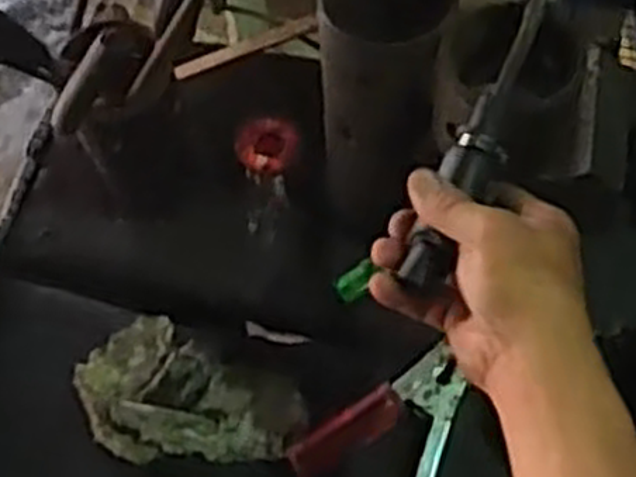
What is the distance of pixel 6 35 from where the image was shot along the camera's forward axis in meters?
0.606

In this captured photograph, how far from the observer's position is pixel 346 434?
0.759m

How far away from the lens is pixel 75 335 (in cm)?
81.9

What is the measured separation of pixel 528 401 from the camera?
0.495m

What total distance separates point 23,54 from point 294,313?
0.298 meters

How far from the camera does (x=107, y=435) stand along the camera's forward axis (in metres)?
0.783

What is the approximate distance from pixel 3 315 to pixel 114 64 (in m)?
0.240

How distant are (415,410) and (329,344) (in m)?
0.091

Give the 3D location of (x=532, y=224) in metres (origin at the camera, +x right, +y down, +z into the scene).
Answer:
(0.107, -0.007, 0.530)

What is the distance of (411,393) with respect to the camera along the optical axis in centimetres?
76.4

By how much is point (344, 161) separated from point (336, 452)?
0.677 ft

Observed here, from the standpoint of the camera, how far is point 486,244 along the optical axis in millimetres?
517

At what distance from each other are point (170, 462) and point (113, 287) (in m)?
0.154

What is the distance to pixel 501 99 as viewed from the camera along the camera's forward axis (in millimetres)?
608

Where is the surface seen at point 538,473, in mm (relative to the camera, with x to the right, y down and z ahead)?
(99, 105, 484)

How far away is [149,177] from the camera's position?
0.881 metres

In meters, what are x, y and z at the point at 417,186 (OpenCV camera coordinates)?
(0.053, -0.028, 0.566)
